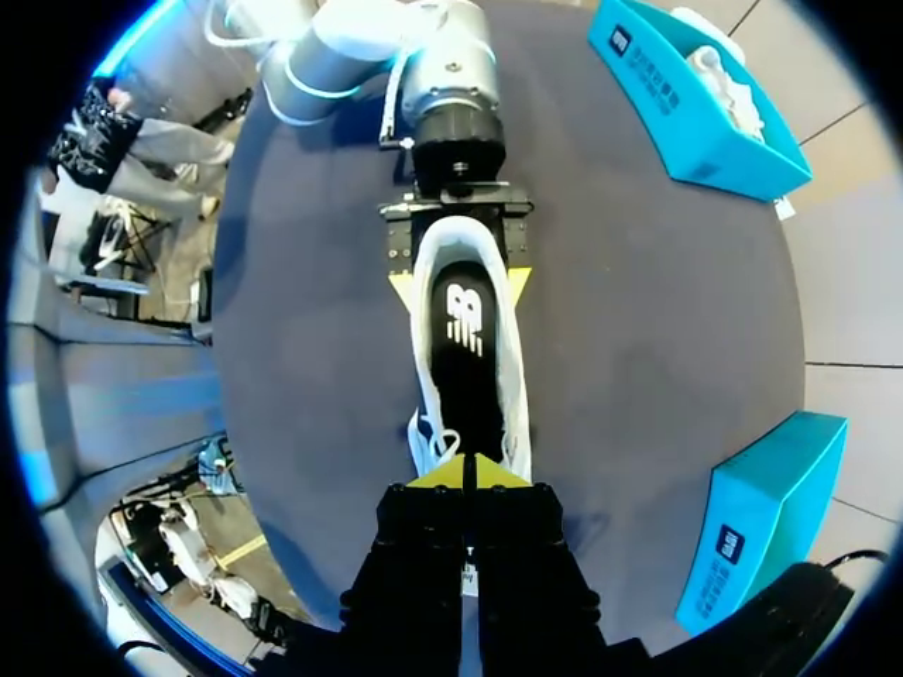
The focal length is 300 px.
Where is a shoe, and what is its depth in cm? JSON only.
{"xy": [466, 337], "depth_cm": 24.9}
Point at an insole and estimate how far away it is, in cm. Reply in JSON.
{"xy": [462, 299], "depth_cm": 24.8}
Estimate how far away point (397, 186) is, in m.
0.289
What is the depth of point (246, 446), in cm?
28.4
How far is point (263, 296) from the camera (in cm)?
28.6
